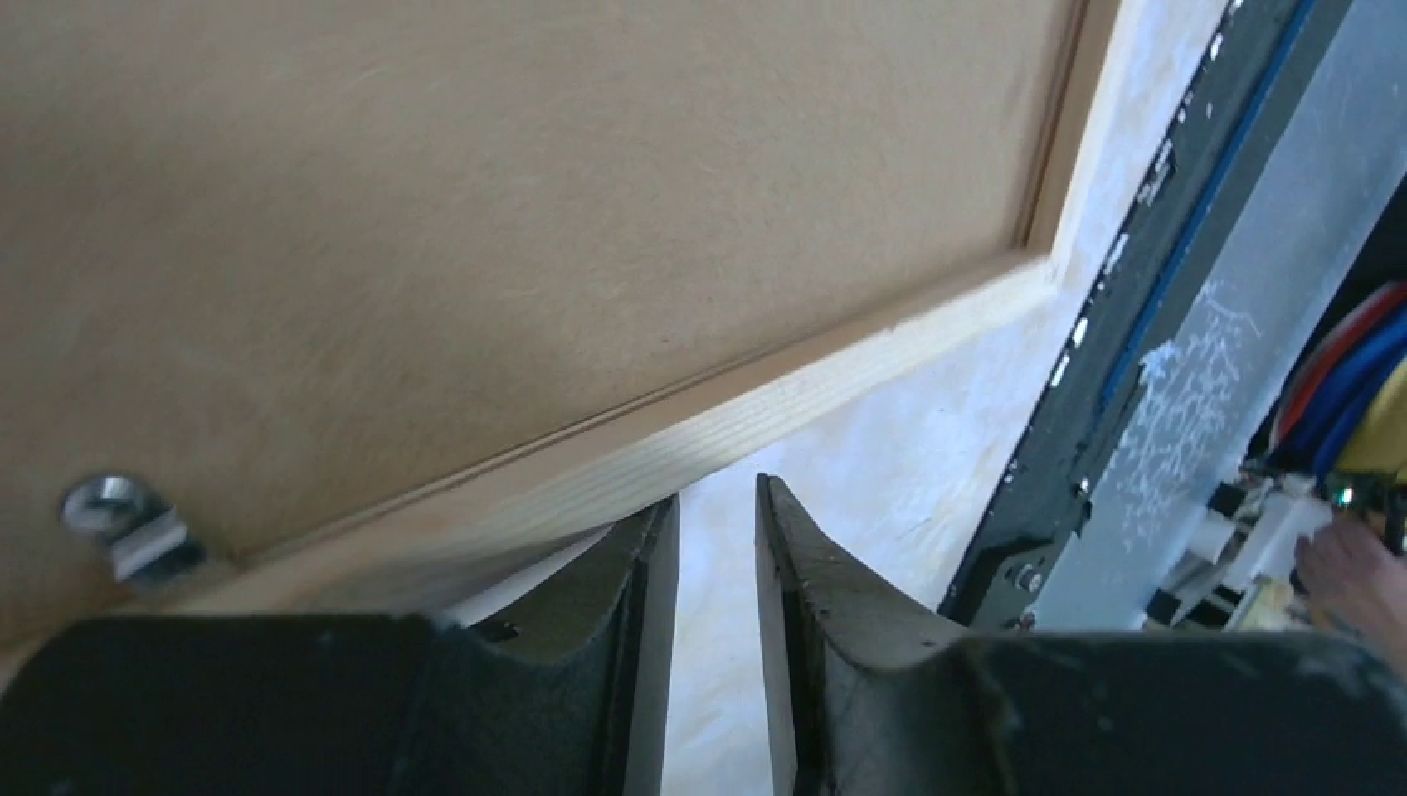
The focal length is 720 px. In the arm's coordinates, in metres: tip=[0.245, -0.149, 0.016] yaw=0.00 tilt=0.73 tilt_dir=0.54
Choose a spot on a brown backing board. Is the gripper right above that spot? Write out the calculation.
Brown backing board: at (208, 388)
Spot straight below the gripper: (709, 486)
Offset right in the picture: about -0.076 m
Offset up in the picture: about 0.049 m
Picture right, in the arm's axes = (cos(yaw), sin(yaw)) = (cos(0.00), sin(0.00)) = (1.000, 0.000)
Picture up, in the arm's axes = (-sin(yaw), cos(yaw)) = (0.000, 1.000)
Move = offset right * picture right + offset up * picture up = -0.076 * (1.000, 0.000) + 0.049 * (0.000, 1.000) = (-0.076, 0.049) m
Goal = tip + move = (0.245, -0.149) + (-0.076, 0.049) = (0.169, -0.100) m
Length of the move = sqrt((-0.076)^2 + 0.049^2) = 0.090 m
Lined up (within 0.02 m)? 0.090 >= 0.02, so no
